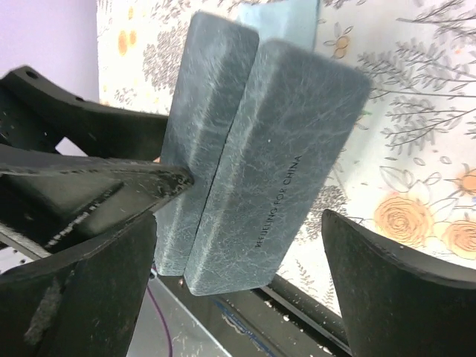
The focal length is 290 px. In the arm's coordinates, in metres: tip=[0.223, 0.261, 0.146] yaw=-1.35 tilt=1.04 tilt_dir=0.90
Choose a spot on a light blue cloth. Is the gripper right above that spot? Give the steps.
Light blue cloth: pixel (290, 20)
Where the gripper would land: (269, 211)
Offset right in the picture: about -0.063 m (measured parallel to the ground, though from here the point appears right of the landing spot)
Offset up in the picture: about 0.147 m
Picture right, in the arm's axes = (cos(yaw), sin(yaw)) = (cos(-1.35), sin(-1.35)) = (0.219, -0.976)
Picture up, in the arm's axes = (-sin(yaw), cos(yaw)) = (0.976, 0.219)
Move = offset right * picture right + offset up * picture up = -0.063 * (0.219, -0.976) + 0.147 * (0.976, 0.219) = (0.130, 0.094) m
Target = tip + move = (0.223, 0.261) + (0.130, 0.094) = (0.353, 0.355) m
Length of the move = sqrt(0.130^2 + 0.094^2) = 0.160 m
Lined up (within 0.02 m)? 0.160 >= 0.02, so no
